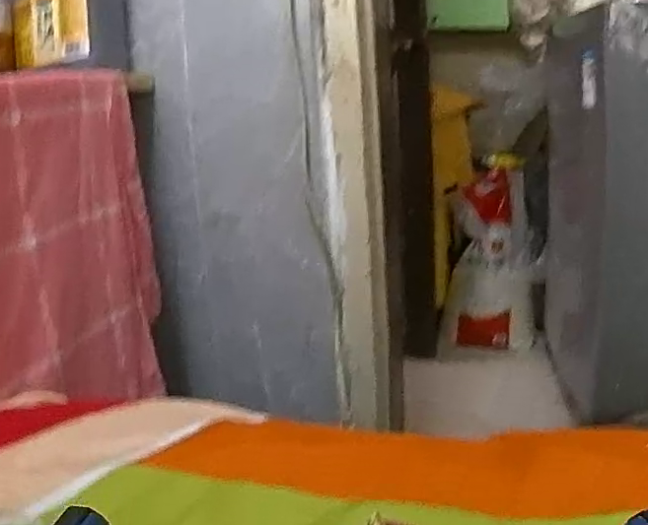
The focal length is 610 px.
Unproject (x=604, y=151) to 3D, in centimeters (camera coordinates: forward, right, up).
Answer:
(93.8, 46.8, 19.9)

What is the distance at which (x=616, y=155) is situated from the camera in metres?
0.923

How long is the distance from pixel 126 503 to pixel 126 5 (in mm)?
605

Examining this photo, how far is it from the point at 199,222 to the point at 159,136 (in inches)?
4.60

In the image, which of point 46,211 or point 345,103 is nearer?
point 46,211

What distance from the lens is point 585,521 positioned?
0.744 feet

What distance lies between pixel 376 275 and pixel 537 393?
2.617 feet

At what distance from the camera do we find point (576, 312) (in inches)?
45.82

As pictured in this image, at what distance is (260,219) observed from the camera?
2.322ft

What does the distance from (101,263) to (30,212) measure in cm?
11.5

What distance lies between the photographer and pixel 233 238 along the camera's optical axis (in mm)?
721

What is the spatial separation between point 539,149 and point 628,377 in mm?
704

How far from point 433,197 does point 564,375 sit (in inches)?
21.09

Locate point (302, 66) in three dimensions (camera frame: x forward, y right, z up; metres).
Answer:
(0.652, -0.026, 0.219)

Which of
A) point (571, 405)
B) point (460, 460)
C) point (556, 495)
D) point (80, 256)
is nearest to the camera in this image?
point (556, 495)

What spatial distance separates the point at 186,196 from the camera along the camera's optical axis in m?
0.719

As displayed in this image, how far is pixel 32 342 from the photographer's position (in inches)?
18.85

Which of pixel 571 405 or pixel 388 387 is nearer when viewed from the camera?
pixel 388 387

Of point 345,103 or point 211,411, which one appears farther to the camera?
point 345,103

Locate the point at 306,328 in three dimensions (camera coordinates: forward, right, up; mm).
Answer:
(733, -22, -80)

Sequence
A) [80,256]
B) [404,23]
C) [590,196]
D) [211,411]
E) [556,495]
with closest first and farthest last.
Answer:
1. [556,495]
2. [211,411]
3. [80,256]
4. [590,196]
5. [404,23]

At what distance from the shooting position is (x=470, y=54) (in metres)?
1.681

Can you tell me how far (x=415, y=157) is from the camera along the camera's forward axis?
1466 millimetres
